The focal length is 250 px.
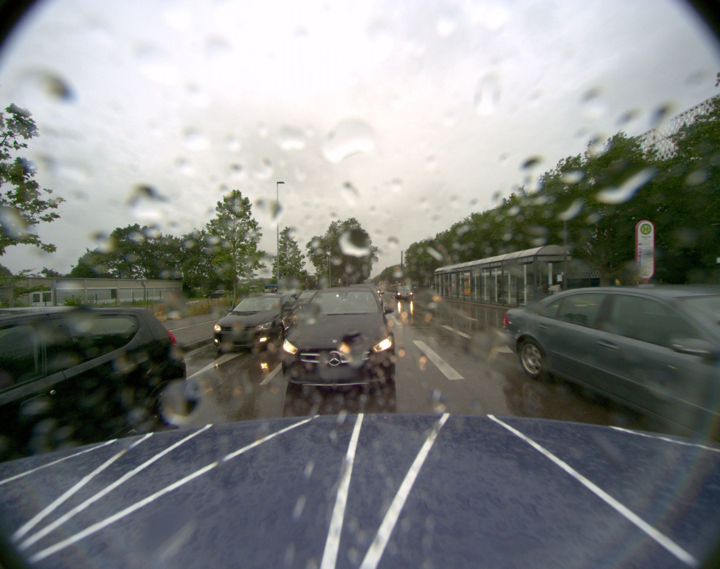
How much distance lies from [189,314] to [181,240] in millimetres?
53931

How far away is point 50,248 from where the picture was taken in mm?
8049

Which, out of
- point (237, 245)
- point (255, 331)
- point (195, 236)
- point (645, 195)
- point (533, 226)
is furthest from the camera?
point (195, 236)

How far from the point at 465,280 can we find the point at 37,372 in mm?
21238

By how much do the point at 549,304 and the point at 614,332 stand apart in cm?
143

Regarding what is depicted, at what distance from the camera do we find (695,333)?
3138mm

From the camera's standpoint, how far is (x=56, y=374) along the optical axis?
2561 millimetres

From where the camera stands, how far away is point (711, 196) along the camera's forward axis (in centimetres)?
2228

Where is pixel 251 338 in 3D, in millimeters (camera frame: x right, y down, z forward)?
(-2614, 1227, 6023)

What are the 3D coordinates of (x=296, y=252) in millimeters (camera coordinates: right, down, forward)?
(-8154, -4317, 31835)

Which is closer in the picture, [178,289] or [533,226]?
[533,226]

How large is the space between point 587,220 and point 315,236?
48.6 meters

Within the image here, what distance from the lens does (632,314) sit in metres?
2.66

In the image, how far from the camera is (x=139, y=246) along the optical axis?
178 ft

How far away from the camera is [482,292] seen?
17.7 m

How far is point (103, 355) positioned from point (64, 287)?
4769 centimetres

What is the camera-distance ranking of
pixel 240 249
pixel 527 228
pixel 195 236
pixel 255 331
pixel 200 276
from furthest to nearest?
1. pixel 195 236
2. pixel 200 276
3. pixel 527 228
4. pixel 240 249
5. pixel 255 331

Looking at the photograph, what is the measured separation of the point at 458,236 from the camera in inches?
2367

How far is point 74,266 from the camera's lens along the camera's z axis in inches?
2238

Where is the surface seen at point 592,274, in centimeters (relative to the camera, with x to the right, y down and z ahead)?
(5739, -308, 6280)

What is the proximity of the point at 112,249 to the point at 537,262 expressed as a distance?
74.1 meters

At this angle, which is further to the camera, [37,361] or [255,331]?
[255,331]
